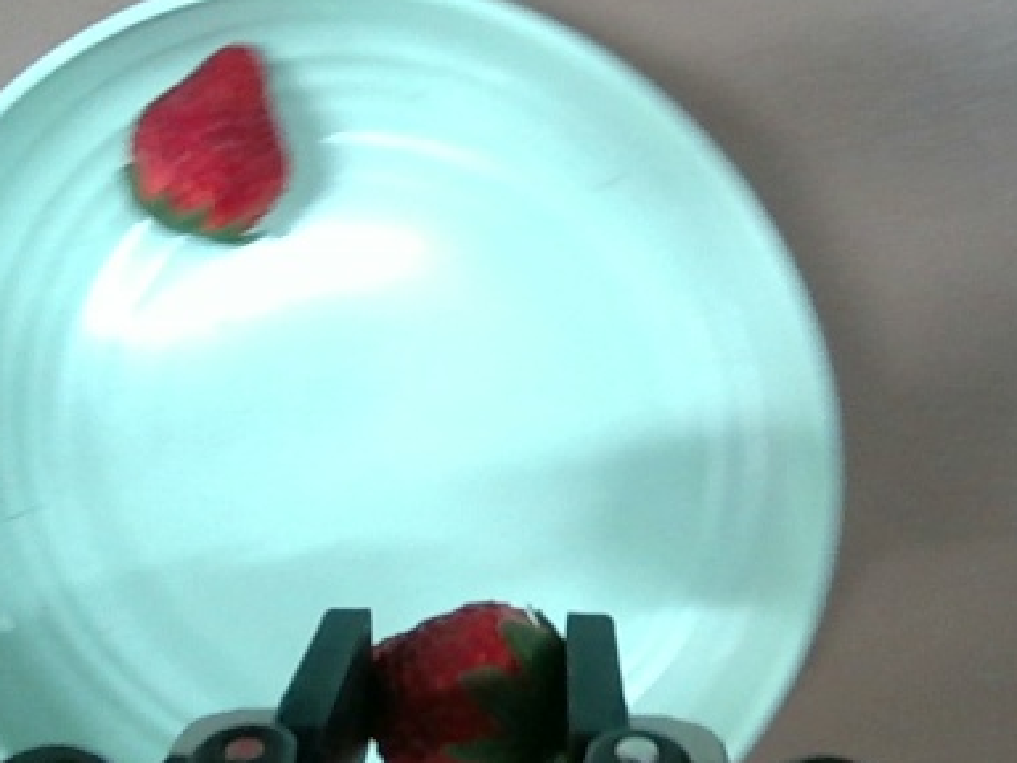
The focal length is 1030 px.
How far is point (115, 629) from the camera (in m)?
0.23
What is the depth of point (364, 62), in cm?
20.5
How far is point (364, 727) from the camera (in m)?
0.15
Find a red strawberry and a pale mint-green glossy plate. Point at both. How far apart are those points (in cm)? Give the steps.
Red strawberry: at (207, 170), depth ≈ 19.5 cm
Pale mint-green glossy plate: at (512, 361), depth ≈ 22.0 cm
Difference in the image plane ≈ 6.9 cm
Depth difference = 22.0 − 19.5 = 2.5 cm
Distance = √(difference in the image plane² + depth difference²) = √(6.9² + 2.5²) = 7.3 cm
